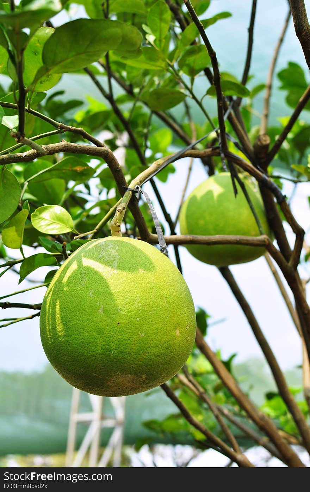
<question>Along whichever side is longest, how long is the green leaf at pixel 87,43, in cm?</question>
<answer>roughly 9.1 cm</answer>
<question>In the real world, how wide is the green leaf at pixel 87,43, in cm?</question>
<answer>roughly 4.2 cm</answer>
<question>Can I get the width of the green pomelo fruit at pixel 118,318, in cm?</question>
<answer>roughly 15.4 cm</answer>
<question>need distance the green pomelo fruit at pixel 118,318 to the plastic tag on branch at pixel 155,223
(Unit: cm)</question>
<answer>roughly 11.3 cm</answer>
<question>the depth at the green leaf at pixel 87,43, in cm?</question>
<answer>roughly 63.1 cm</answer>
